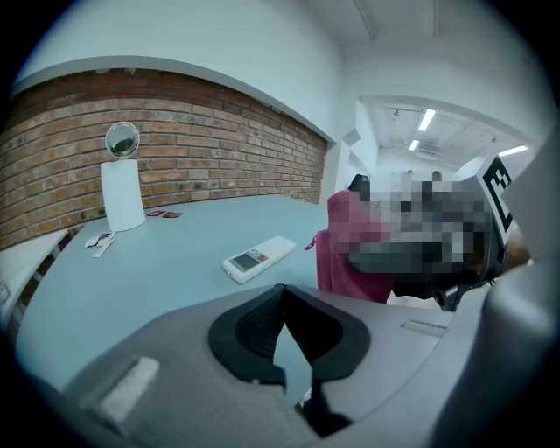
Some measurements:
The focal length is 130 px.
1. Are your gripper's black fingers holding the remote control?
No, the remote control is lying on the table.
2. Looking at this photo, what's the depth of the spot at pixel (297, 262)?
26.3 centimeters
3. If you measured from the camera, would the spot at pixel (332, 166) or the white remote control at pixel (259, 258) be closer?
the white remote control at pixel (259, 258)
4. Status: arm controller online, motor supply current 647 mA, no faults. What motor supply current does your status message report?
The motor supply current is reported as 647 mA.
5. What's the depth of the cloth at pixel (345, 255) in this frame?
10.7 centimeters
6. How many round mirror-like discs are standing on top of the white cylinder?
One
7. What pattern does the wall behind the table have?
Brick pattern
